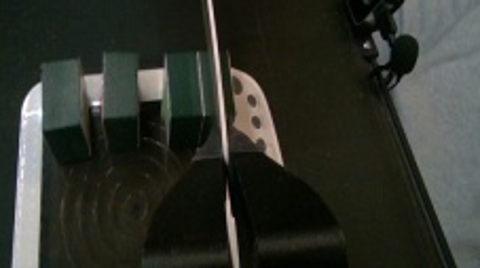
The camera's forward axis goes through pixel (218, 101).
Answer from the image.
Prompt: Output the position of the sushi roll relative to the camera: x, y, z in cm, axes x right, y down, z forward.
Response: (-5.7, 0.4, 19.7)

